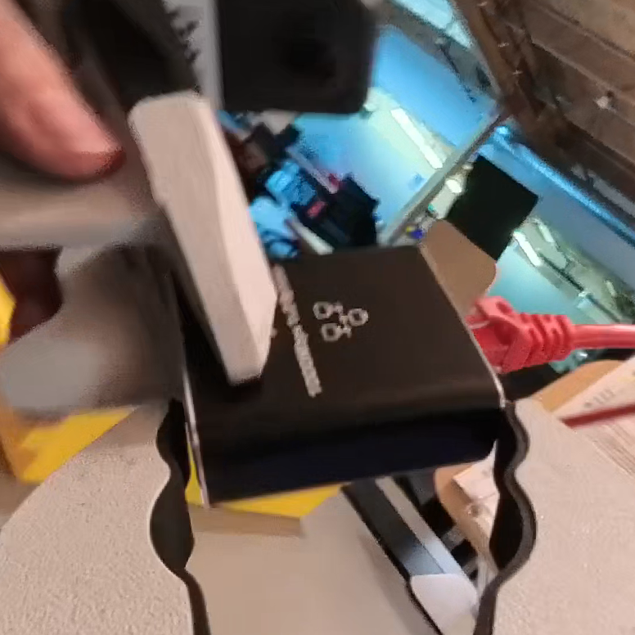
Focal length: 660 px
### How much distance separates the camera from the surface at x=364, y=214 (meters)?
About 5.038m.

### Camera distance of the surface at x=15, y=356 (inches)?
6.5in, roughly.

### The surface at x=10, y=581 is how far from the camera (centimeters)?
It's roughly 8.0cm from the lens.

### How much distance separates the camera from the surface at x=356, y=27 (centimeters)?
22.8cm or so.

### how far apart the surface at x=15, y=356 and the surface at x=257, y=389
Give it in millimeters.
I'd say 79mm.

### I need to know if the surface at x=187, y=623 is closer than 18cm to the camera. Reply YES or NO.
YES

